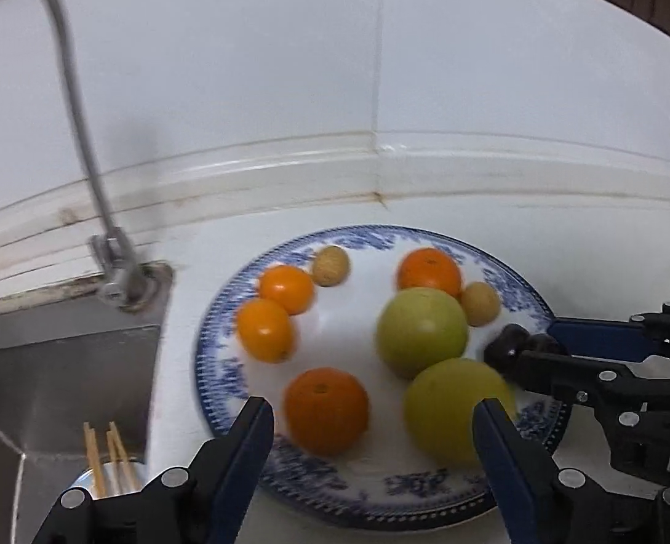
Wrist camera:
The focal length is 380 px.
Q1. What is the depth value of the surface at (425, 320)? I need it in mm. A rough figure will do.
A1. 177 millimetres

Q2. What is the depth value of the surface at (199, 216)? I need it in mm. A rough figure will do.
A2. 335 millimetres

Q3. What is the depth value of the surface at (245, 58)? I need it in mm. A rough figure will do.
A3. 269 millimetres

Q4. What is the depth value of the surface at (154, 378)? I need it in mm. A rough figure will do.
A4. 205 millimetres

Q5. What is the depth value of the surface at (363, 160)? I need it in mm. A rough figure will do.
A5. 334 millimetres

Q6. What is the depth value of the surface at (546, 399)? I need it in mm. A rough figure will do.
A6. 169 millimetres

